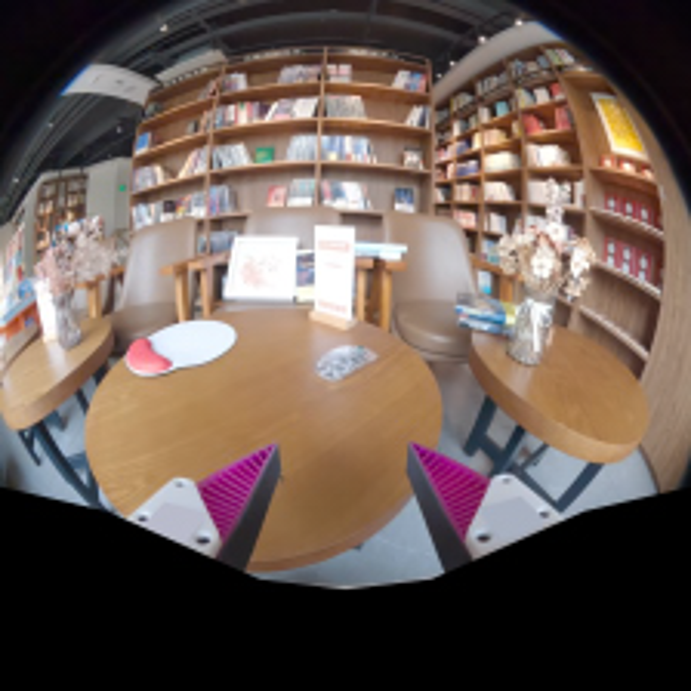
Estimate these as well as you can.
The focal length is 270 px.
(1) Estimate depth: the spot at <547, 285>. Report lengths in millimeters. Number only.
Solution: 389
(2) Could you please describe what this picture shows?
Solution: A fisheye view from behind a two-fingered gripper shows round wooden tables holding dried flowers, a mouse pad and a few signs, with brown chairs and tall bookshelves behind them.
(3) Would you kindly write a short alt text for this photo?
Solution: Gripper jaws reaching over a wooden table in a book-lined room.
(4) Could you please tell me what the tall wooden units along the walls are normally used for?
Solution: Storing and displaying books.
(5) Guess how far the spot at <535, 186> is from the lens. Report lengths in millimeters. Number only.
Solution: 1570
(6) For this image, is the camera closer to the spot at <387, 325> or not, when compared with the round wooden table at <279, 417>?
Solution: no
